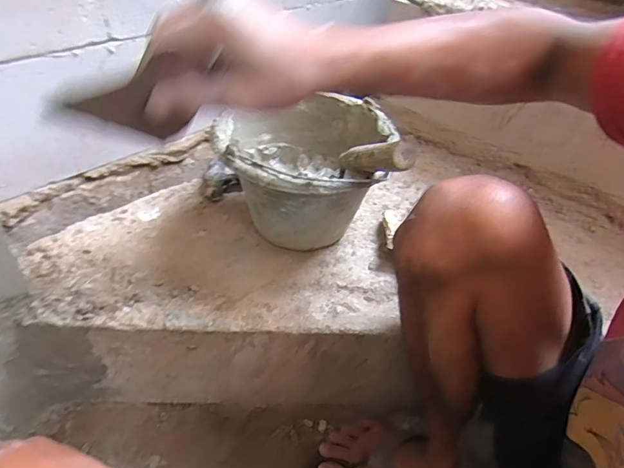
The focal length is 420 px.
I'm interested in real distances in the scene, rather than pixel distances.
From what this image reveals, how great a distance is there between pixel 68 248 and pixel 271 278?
0.928 feet

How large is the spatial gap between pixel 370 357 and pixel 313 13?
0.762m

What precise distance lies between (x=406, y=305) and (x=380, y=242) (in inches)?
8.96

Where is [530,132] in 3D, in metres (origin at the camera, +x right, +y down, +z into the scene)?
(0.387, -0.179, 0.731)

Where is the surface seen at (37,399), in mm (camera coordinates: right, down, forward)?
(-377, 227, 597)

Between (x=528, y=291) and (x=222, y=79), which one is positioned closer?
(x=222, y=79)

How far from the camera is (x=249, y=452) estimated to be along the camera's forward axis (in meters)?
0.644

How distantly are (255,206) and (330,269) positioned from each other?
0.141 m

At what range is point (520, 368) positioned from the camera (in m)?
0.394

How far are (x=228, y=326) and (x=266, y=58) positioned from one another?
1.156ft

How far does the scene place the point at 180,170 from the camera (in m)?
0.871

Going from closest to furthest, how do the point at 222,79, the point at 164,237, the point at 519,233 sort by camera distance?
the point at 222,79 → the point at 519,233 → the point at 164,237

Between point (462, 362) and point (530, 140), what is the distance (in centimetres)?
50.3

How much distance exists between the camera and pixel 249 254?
2.068ft

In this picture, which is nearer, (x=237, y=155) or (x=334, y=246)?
(x=237, y=155)

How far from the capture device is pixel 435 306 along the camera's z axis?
1.284 ft

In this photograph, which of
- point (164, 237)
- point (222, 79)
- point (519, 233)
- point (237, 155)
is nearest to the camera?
point (222, 79)

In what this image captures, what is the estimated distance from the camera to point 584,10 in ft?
2.658

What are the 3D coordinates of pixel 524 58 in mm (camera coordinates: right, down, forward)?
(189, -156, 369)

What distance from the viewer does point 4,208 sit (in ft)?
2.169

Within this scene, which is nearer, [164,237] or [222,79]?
[222,79]

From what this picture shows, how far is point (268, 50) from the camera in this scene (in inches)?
11.65

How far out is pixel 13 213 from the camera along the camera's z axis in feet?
2.197
